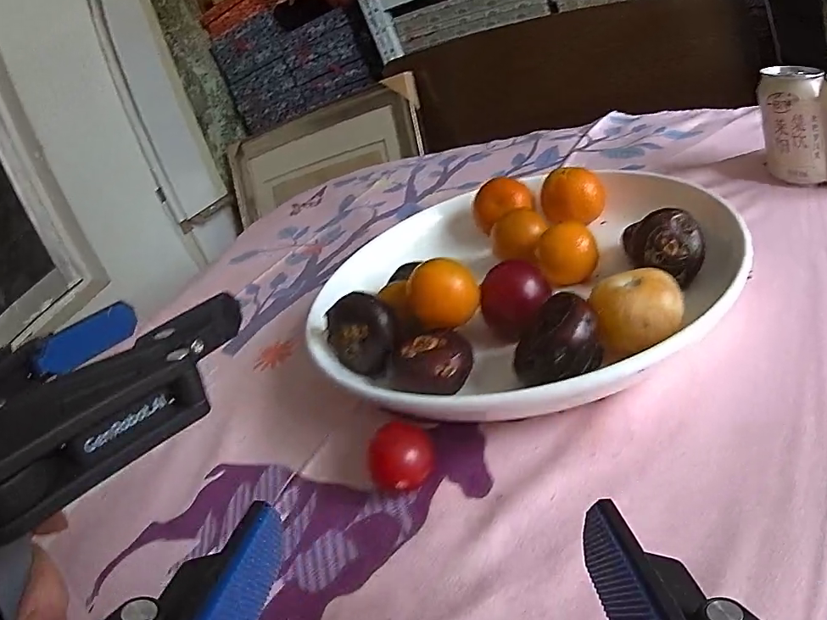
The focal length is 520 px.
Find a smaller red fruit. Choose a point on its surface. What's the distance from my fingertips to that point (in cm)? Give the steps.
Where the fingertips would meet: pixel (439, 518), depth: about 12.9 cm
Smaller red fruit: pixel (400, 455), depth: about 20.7 cm
Ahead = object depth - fingertip depth = 20.7 - 12.9 = 7.8 cm
Right of the fingertips: about -1.5 cm
Down from the fingertips: about -0.4 cm
Straight-line distance = sqrt(ahead^2 + right^2 + down^2) = sqrt(7.8^2 + (-1.5)^2 + (-0.4)^2) = 8.0 cm
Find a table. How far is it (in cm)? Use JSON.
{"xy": [814, 407], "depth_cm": 17.2}
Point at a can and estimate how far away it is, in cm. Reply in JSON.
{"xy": [795, 125], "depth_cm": 28.6}
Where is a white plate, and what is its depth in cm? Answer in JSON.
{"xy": [712, 203], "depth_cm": 26.6}
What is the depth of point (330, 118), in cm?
124.5
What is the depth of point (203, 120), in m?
1.386
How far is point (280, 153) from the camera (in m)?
1.345
